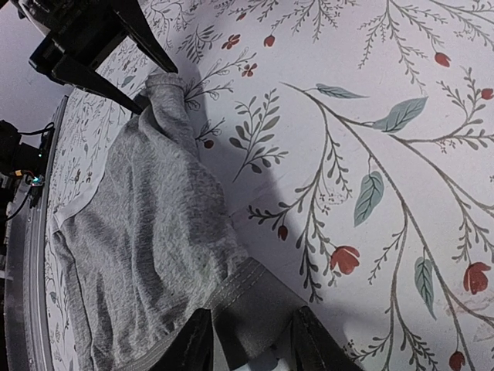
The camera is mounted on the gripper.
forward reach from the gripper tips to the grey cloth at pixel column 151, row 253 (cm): 4
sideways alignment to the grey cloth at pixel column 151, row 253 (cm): left 5
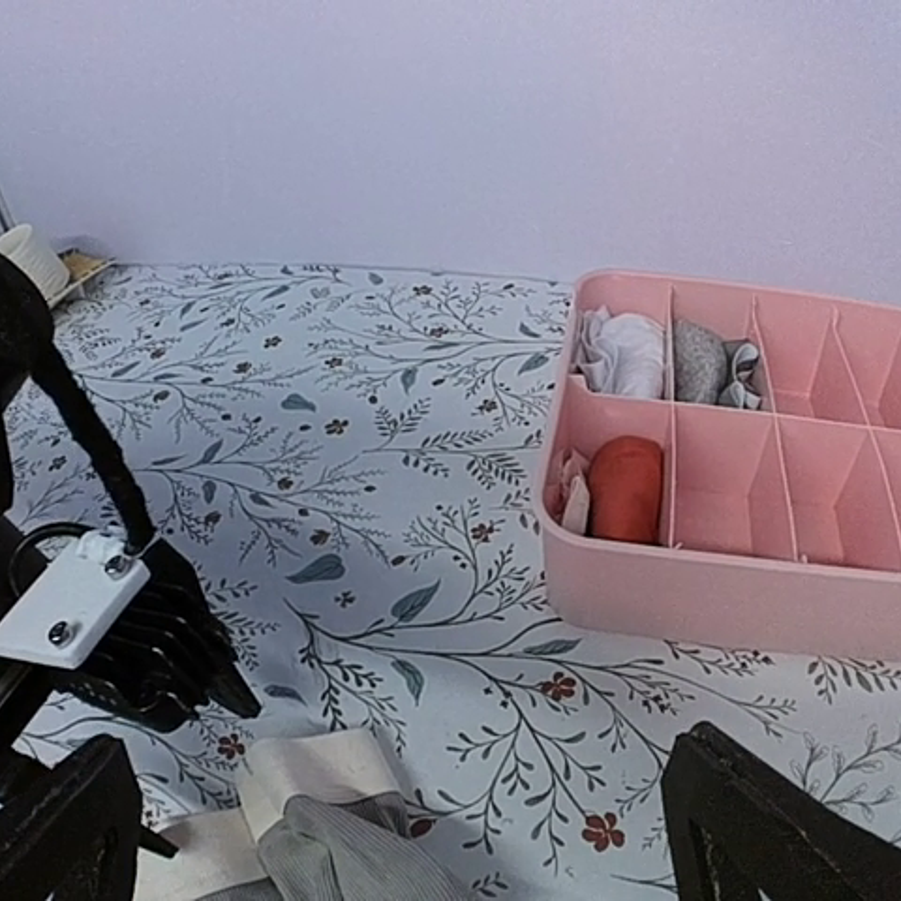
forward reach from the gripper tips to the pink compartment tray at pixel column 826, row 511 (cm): 21
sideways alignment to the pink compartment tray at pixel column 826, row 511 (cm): right 26
